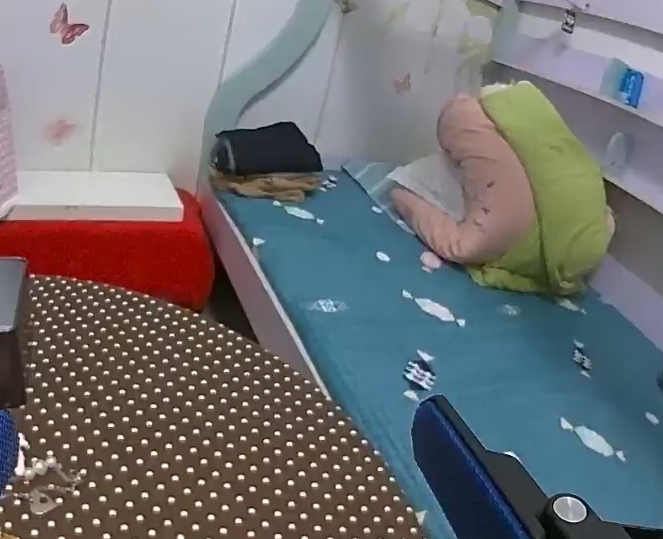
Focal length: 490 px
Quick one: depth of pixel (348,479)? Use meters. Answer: The depth is 0.325 meters.
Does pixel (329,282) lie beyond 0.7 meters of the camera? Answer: Yes
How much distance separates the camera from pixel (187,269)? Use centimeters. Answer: Maybe 147.7 centimeters.
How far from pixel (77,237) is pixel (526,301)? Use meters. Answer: Looks like 1.318 meters.
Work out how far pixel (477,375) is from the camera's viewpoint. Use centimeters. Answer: Somewhere near 100.9 centimeters.
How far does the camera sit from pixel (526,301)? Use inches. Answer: Around 55.1 inches.
